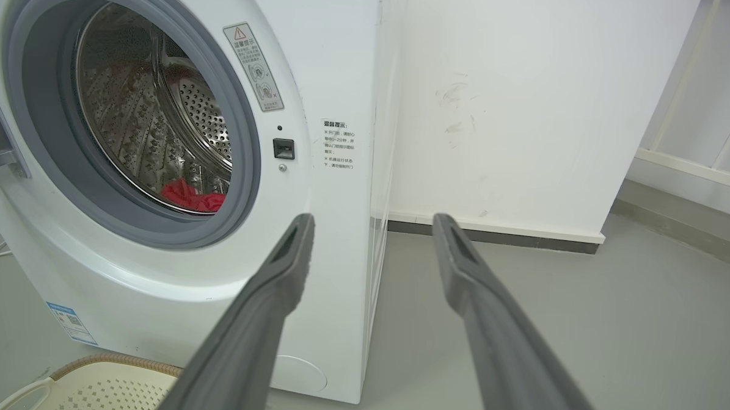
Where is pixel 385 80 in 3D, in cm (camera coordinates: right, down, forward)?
(2.3, -13.8, 33.2)

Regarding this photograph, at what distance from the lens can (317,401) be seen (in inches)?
21.82

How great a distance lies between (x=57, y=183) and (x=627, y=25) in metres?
1.168

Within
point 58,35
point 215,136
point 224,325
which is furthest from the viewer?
point 215,136

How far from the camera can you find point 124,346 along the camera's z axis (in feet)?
1.876

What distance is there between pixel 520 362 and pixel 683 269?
128.9 centimetres

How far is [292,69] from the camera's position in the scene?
0.891 ft

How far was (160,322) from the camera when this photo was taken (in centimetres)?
50.4

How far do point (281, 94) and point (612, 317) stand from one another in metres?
0.920

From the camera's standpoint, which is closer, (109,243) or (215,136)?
(109,243)

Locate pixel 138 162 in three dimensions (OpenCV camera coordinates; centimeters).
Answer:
(-48.5, -9.1, 63.9)

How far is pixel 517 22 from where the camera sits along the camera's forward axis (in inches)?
28.38

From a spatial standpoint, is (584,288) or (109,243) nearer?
(109,243)

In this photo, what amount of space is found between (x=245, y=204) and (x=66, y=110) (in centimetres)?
32.3

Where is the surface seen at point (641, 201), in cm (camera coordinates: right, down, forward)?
(113.4, -1.7, 118.7)

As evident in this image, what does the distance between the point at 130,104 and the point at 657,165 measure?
6.099 ft

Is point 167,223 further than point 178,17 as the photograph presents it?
Yes

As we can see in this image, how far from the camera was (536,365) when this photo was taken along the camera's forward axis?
6.1 centimetres

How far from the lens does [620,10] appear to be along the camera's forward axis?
671 mm

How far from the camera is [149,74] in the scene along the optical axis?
0.650 metres

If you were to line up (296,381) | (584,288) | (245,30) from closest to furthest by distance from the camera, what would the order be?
(245,30) < (296,381) < (584,288)

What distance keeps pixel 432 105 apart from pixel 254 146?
637 millimetres

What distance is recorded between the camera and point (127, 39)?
556mm
